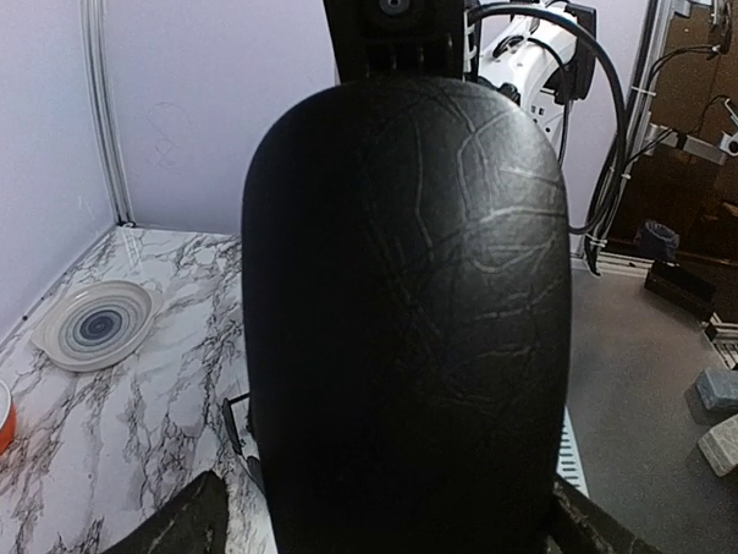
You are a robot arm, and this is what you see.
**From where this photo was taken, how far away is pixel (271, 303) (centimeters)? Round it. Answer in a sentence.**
In this image, the depth of pixel (271, 303) is roughly 7 cm.

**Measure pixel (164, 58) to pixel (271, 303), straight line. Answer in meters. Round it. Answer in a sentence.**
The 3D distance between pixel (164, 58) and pixel (271, 303) comes to 0.80 m.

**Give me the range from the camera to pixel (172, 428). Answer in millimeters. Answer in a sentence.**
The camera is separated from pixel (172, 428) by 417 mm.

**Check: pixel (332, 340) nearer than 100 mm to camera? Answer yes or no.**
Yes.

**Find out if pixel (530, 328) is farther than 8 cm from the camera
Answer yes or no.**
No.

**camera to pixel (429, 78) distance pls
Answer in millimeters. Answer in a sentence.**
Pixel (429, 78) is at a depth of 66 mm.

